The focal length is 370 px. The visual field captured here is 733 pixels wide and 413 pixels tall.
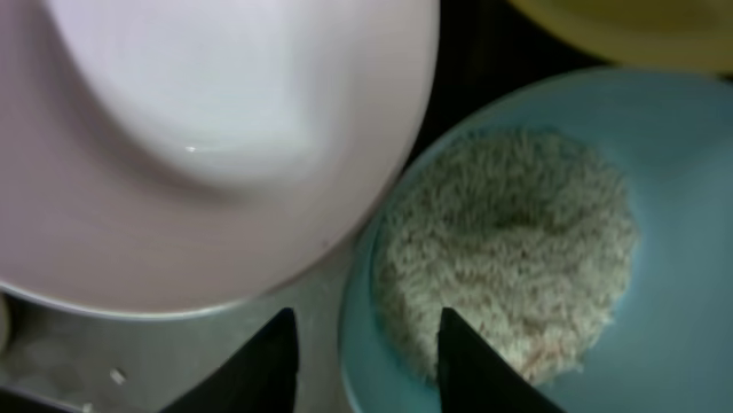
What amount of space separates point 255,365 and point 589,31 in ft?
0.385

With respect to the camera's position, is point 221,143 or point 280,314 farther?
point 221,143

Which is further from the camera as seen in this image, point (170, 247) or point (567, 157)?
point (567, 157)

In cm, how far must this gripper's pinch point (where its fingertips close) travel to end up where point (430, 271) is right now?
3.6

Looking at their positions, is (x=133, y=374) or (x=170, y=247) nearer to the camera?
(x=170, y=247)

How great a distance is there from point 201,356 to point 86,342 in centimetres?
4.2

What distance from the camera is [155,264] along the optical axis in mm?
91

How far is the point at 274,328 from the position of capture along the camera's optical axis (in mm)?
79

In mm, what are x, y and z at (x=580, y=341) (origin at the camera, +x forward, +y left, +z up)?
(132, -78, -49)

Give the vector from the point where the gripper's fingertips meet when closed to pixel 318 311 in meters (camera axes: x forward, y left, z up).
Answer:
(0.045, 0.016, -0.005)

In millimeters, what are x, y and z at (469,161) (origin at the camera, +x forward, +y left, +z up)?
(116, -33, 14)

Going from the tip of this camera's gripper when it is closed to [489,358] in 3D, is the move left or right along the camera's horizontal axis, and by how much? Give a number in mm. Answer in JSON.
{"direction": "right", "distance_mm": 23}

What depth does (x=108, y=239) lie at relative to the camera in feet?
0.308

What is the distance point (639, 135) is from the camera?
0.109 meters

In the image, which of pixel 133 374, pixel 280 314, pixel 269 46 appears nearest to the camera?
pixel 280 314

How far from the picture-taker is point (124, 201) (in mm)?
106

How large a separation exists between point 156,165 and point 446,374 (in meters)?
0.104

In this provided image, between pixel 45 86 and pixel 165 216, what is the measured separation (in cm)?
5.2

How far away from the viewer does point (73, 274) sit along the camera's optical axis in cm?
8.3

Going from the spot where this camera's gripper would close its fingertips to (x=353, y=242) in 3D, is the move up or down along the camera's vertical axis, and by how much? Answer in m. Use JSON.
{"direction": "up", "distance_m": 0.022}

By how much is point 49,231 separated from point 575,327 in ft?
0.525

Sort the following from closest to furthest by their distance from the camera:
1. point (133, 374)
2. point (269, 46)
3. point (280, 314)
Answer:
point (280, 314) → point (269, 46) → point (133, 374)

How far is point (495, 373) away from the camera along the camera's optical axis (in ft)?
0.204

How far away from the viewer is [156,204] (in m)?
0.109

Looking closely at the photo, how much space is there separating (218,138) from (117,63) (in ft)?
0.116

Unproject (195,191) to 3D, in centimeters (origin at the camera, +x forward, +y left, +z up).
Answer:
(11.7, 5.3, 0.4)

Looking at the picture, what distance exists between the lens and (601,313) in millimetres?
133
